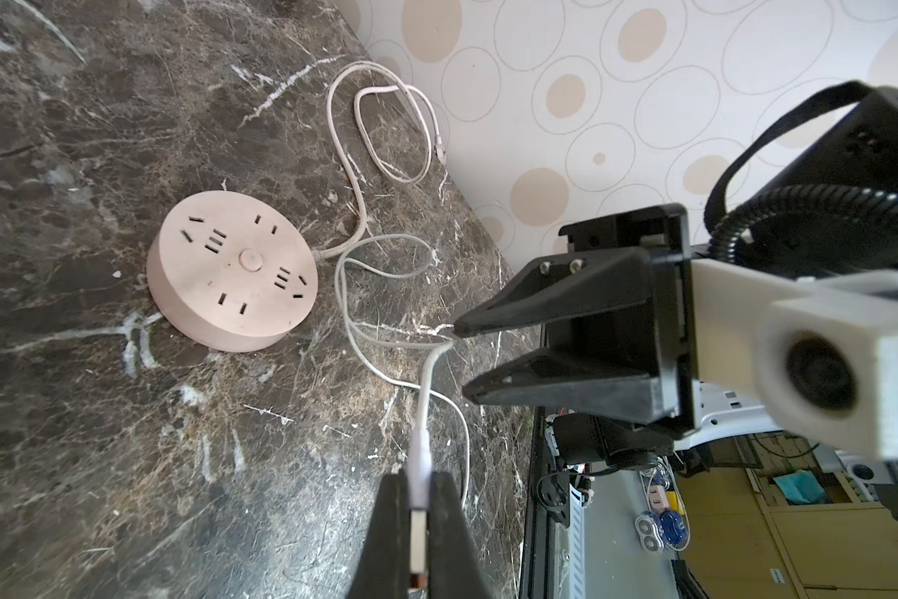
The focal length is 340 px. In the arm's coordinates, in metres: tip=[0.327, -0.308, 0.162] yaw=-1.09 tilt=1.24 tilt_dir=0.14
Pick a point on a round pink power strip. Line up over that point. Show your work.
Round pink power strip: pixel (231, 265)
Spot straight below the gripper: (223, 522)
Error right in the picture ≈ -0.047 m, after correcting for the viewing angle (in raw pixels, the point is right of the landing spot)
Error up in the picture ≈ 0.125 m
Picture right, in the arm's axes = (cos(yaw), sin(yaw)) = (cos(-1.09), sin(-1.09)) = (0.462, -0.887)
Picture up, in the arm's axes = (-sin(yaw), cos(yaw)) = (0.887, 0.462)
Move = error right × picture right + error up × picture up = -0.047 × (0.462, -0.887) + 0.125 × (0.887, 0.462) = (0.089, 0.099) m
New position = tip + move = (0.327, -0.308) + (0.089, 0.099) = (0.416, -0.209) m
Length of the move = √(0.089² + 0.099²) = 0.133 m
Lined up already (within 0.02 m)? 0.133 ≥ 0.02, so no
